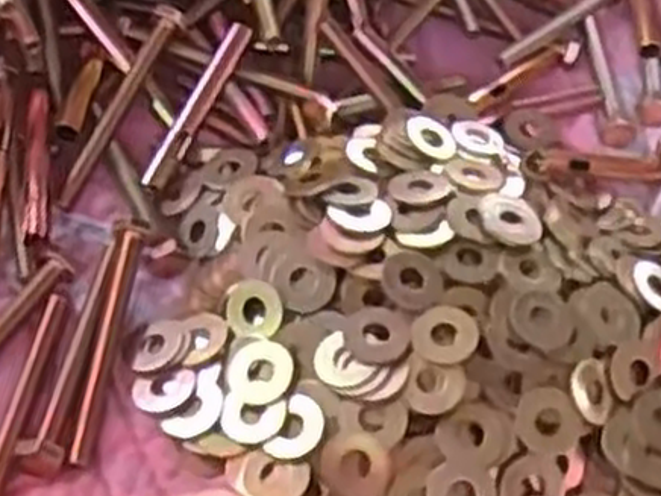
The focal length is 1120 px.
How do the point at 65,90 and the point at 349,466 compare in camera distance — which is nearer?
the point at 349,466

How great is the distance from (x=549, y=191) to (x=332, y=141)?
0.097m

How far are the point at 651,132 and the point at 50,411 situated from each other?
12.54 inches

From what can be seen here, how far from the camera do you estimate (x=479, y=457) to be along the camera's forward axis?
1.335 feet

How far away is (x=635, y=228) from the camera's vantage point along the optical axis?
1.613 ft

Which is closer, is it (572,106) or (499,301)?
(499,301)

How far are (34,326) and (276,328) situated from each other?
95 millimetres

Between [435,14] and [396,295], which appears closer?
[396,295]

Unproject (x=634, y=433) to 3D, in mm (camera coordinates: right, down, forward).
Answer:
(112, 68, 418)

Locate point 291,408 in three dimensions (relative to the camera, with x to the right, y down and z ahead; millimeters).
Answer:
(-14, 59, 411)

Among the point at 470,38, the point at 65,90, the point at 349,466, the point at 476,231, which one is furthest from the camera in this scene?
the point at 470,38

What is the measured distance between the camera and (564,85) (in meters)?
0.572

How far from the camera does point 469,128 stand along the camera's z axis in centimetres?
51.2

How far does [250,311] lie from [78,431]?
7.9 cm

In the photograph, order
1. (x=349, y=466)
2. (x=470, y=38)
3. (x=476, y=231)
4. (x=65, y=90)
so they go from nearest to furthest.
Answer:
(x=349, y=466), (x=476, y=231), (x=65, y=90), (x=470, y=38)

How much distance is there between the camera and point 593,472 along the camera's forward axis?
0.421 metres

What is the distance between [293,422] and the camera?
0.408 meters

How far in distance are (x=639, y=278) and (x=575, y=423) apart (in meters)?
0.076

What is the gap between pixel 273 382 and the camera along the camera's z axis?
41.7 centimetres

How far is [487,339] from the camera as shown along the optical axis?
1.375ft

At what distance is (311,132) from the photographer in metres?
0.493

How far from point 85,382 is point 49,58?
0.169m

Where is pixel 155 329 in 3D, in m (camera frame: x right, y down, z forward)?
(-0.069, 0.032, 0.442)
